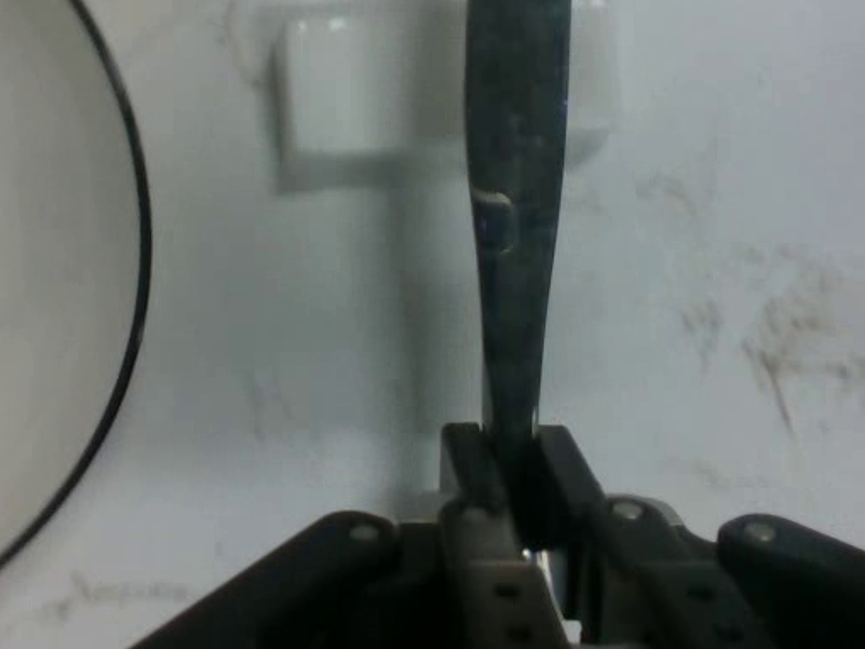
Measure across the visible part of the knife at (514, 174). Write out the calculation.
True size ≈ 1.5 cm
Endpoints: (467, 173), (562, 176)
Apparent size = √((562 − 467)² + (176 − 173)²) = 95 px
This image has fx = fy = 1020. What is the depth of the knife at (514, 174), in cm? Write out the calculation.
Depth = focal length × true size ÷ apparent size = 1020 × 1.5 ÷ 95 = 16.1 cm
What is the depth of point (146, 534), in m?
0.23
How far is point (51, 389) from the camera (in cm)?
22.1
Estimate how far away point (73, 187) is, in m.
0.22
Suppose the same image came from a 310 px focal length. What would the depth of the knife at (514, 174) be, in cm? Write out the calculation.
Depth = focal length × true size ÷ apparent size = 310 × 1.5 ÷ 95 = 4.9 cm
